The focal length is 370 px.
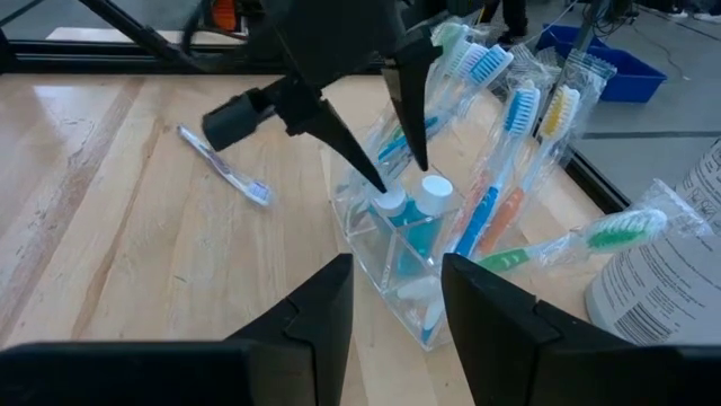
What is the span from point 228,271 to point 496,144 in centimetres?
22.9

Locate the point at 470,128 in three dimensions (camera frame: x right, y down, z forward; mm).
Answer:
(151, -108, 508)

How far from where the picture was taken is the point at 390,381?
0.810 feet

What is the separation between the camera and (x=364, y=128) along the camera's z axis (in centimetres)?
48.0

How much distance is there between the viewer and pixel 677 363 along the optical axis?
0.04 m

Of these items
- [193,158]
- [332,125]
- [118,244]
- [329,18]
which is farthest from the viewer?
[193,158]

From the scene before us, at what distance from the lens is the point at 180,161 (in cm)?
39.4

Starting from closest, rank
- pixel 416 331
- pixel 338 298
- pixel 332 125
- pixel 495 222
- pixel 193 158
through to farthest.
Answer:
1. pixel 338 298
2. pixel 332 125
3. pixel 495 222
4. pixel 416 331
5. pixel 193 158

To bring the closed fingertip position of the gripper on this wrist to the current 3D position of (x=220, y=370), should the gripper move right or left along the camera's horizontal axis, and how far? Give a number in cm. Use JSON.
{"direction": "left", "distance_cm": 2.4}

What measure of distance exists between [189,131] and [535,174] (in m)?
0.38

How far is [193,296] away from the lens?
27.9 centimetres

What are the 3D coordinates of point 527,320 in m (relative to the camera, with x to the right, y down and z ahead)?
(0.030, 0.021, 0.065)

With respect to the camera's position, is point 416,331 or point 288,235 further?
point 288,235

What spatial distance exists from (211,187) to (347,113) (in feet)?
0.72

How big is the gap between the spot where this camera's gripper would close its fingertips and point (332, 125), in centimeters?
13.0

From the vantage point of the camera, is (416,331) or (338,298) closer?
(338,298)

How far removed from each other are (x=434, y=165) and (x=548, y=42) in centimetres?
328.2

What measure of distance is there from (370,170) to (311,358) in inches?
7.62

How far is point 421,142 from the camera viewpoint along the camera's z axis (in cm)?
23.8

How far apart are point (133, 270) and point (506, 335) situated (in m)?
0.31

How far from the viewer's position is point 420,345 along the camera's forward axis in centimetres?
26.8

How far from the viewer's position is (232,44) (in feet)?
1.96

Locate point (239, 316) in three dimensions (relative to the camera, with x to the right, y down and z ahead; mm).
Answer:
(-92, 83, 270)

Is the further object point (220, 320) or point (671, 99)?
point (671, 99)

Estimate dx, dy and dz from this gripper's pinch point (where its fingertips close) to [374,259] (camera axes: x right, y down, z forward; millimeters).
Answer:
(0, 30, 211)

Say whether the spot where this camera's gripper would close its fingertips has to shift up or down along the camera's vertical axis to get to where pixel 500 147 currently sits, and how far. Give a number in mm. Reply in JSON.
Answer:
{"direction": "up", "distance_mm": 57}

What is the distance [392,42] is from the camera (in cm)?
14.7
